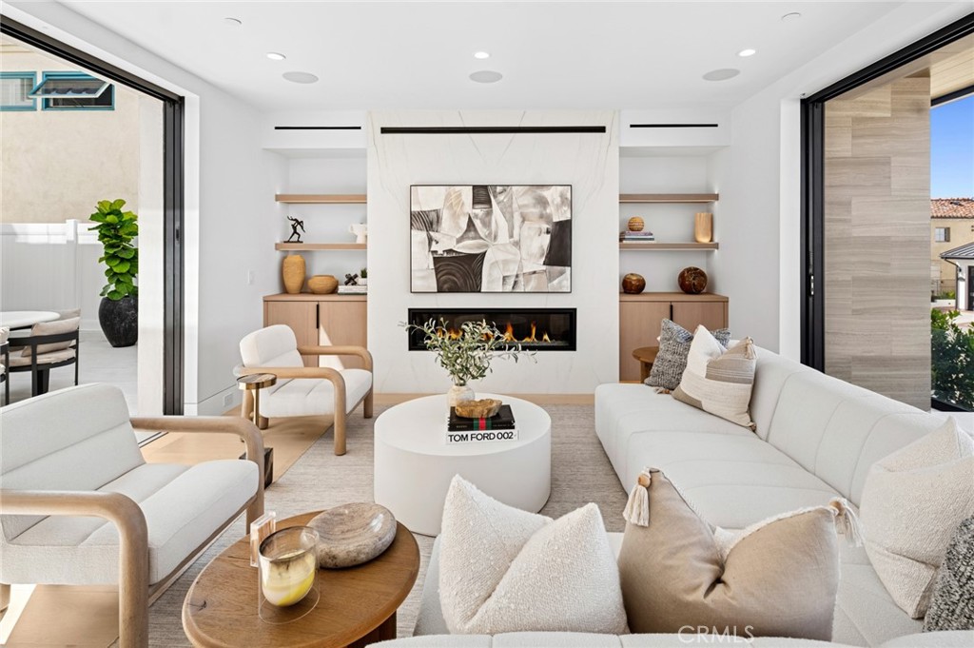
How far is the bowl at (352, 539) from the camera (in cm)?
139.7
